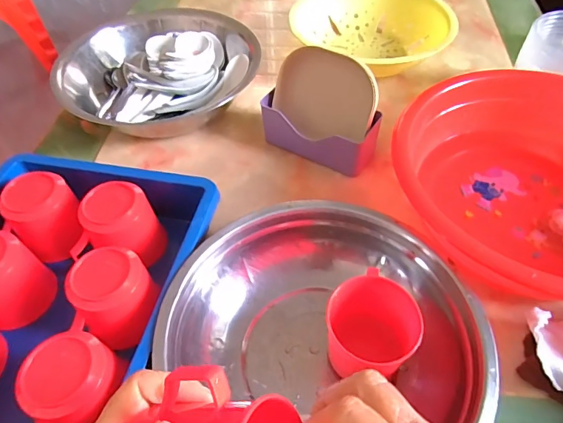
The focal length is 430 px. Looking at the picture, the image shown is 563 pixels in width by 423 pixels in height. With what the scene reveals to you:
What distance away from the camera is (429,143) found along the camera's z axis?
19.93 inches

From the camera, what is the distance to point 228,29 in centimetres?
61.9

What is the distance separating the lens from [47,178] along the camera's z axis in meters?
0.443

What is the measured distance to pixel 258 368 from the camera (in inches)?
15.44

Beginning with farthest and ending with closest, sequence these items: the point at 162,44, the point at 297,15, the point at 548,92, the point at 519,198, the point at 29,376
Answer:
the point at 297,15
the point at 162,44
the point at 548,92
the point at 519,198
the point at 29,376

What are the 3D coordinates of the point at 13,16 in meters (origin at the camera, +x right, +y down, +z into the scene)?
(-0.840, -0.610, 1.340)

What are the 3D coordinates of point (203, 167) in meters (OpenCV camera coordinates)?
(-0.102, -0.057, 0.558)

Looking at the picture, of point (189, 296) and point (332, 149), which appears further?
point (332, 149)

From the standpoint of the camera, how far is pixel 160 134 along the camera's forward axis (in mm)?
559

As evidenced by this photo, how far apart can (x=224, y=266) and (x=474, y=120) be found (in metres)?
0.360

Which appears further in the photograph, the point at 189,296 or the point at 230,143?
the point at 230,143

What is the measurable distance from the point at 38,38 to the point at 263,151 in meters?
1.214

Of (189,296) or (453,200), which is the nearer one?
(189,296)

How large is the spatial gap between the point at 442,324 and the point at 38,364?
323 millimetres

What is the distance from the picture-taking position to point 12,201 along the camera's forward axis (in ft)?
1.400

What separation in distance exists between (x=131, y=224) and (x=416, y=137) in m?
0.313

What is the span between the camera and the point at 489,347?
1.083ft

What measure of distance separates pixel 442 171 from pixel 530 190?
100 millimetres

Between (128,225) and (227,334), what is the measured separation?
0.468 feet

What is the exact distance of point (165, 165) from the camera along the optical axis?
22.25 inches

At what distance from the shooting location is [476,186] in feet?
1.657

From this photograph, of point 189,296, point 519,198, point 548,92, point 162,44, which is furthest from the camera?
point 162,44

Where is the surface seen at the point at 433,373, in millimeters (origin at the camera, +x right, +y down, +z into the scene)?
(130, 139, 366)
